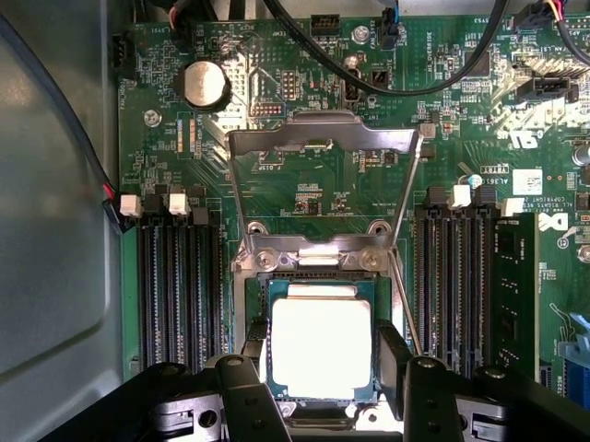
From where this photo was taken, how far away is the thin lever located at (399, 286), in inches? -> The thin lever located at (399, 286) sits about 5.8 in away.
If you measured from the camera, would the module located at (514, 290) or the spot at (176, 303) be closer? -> The module located at (514, 290), by the look of it.
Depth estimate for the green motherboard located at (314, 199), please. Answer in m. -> Somewhere near 0.164 m.
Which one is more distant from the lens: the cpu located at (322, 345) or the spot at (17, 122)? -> Farther: the cpu located at (322, 345)
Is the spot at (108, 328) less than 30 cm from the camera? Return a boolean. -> true
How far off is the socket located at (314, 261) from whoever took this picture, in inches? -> Roughly 6.2 in from the viewpoint.
